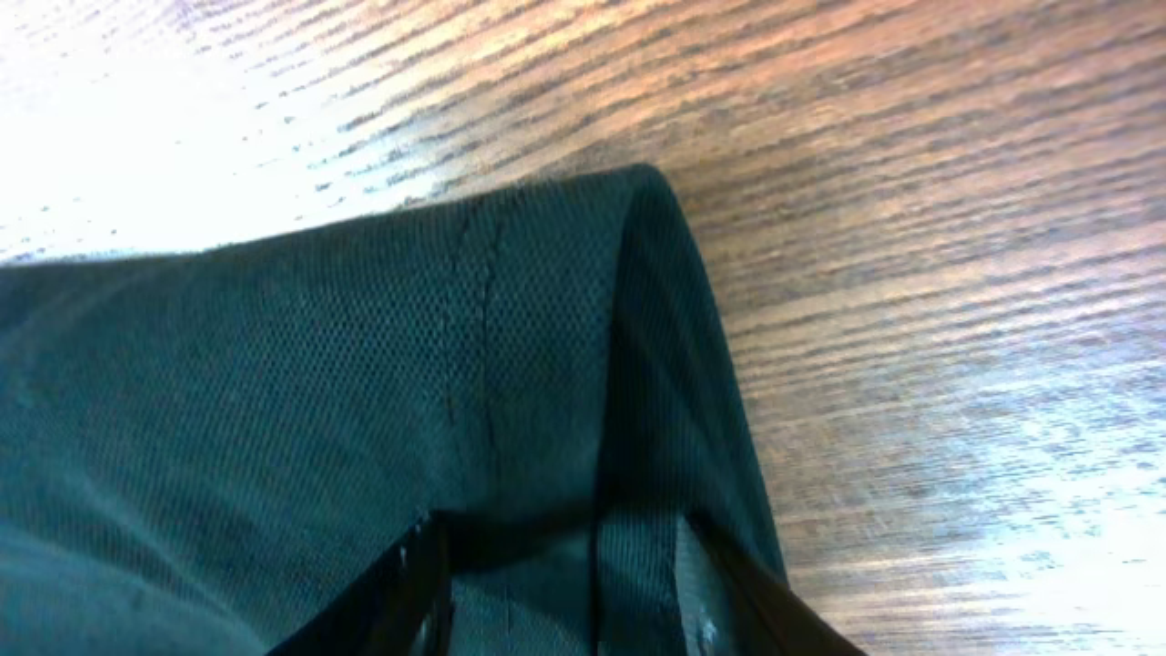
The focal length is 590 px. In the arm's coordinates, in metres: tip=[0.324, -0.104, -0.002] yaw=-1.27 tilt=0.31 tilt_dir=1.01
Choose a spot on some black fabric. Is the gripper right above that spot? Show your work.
Black fabric: pixel (285, 390)
Going straight down, the gripper lands at: (575, 543)
Offset right in the picture: about -0.036 m
Offset up in the picture: about 0.029 m
Picture right, in the arm's axes = (cos(yaw), sin(yaw)) = (cos(-1.27), sin(-1.27)) = (0.296, -0.955)
Picture up, in the arm's axes = (-sin(yaw), cos(yaw)) = (0.955, 0.296)
Move = offset right * picture right + offset up * picture up = -0.036 * (0.296, -0.955) + 0.029 * (0.955, 0.296) = (0.017, 0.043) m
Target = tip + move = (0.324, -0.104) + (0.017, 0.043) = (0.341, -0.061) m
Length of the move = sqrt(0.017^2 + 0.043^2) = 0.046 m
Lined up (within 0.02 m)? 0.046 >= 0.02, so no
